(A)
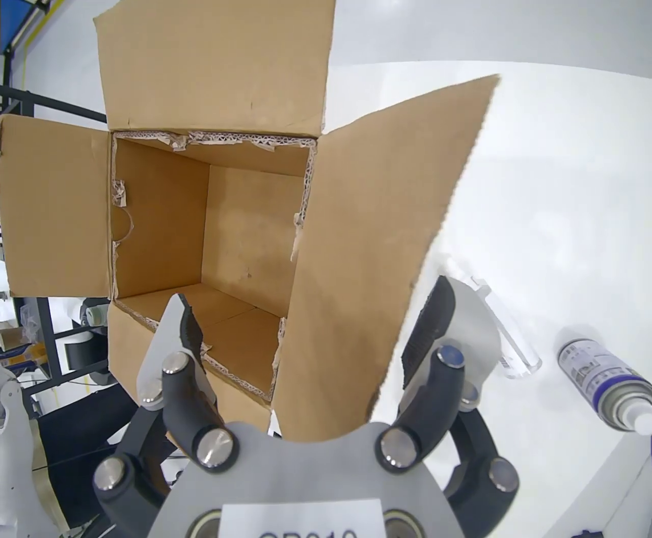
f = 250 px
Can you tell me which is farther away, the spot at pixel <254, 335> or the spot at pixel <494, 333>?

spot at pixel <254, 335>

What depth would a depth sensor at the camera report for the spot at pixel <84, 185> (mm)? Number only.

295

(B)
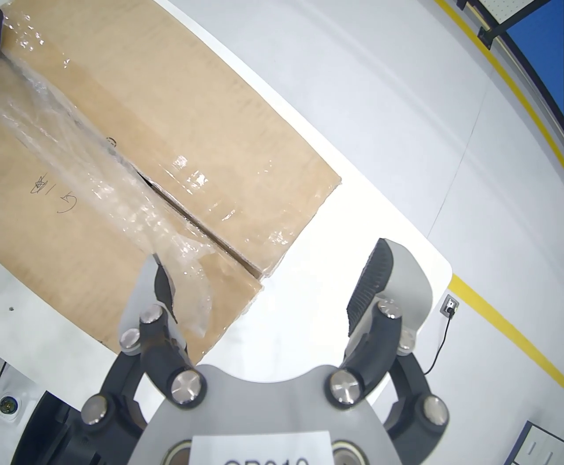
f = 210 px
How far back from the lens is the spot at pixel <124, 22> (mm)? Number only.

150

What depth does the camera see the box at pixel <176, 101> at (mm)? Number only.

158

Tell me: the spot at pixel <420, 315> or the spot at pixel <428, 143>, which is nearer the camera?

spot at pixel <420, 315>

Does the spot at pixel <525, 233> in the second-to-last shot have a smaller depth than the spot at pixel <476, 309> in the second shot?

yes

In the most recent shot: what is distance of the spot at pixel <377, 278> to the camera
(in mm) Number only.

84

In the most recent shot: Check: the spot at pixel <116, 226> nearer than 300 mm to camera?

yes

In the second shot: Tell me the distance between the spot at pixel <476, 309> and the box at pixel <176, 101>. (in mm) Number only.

1750

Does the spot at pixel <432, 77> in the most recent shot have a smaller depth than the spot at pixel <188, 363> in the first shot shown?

no

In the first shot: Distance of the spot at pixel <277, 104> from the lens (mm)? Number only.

170

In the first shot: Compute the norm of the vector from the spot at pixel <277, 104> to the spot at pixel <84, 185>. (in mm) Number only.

296

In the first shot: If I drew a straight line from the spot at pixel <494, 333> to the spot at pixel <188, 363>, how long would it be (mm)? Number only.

100

